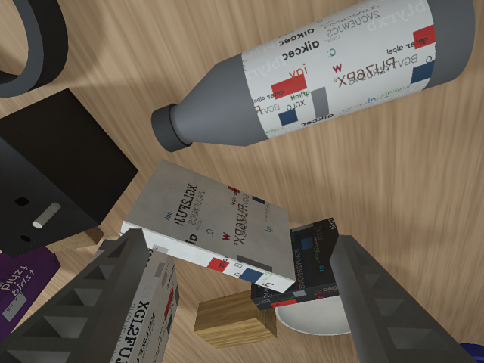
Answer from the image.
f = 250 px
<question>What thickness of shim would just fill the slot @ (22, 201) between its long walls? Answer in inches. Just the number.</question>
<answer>0.2</answer>
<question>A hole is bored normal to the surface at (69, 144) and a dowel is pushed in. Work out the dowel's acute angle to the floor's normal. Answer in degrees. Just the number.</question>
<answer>90</answer>
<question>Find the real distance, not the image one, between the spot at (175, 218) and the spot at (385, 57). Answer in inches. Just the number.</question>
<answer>6.0</answer>
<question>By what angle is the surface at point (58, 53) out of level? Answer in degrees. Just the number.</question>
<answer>90</answer>
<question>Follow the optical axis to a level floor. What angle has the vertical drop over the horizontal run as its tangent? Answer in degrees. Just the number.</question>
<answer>54</answer>
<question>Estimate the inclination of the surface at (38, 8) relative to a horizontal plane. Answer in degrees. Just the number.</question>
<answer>90</answer>
